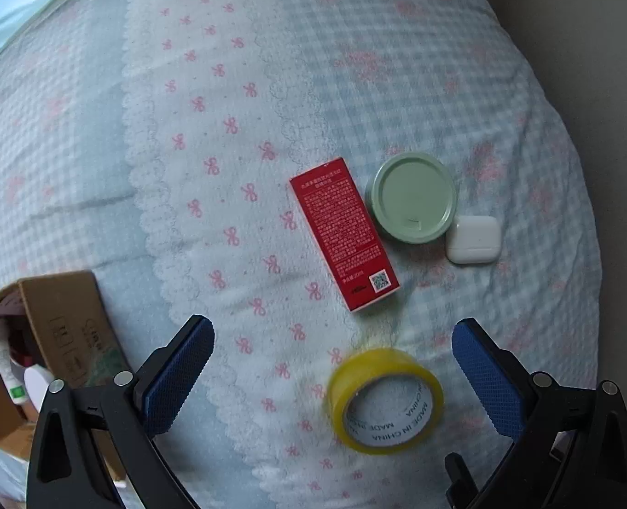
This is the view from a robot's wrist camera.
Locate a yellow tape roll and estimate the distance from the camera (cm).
x=386, y=402, 24 cm
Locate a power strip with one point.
This image doesn't seem to have a power strip in it.
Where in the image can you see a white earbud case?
x=473, y=239
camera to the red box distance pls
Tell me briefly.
Seen from the camera, the red box lies at a depth of 19 cm.
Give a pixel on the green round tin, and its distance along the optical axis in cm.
x=411, y=196, 20 cm
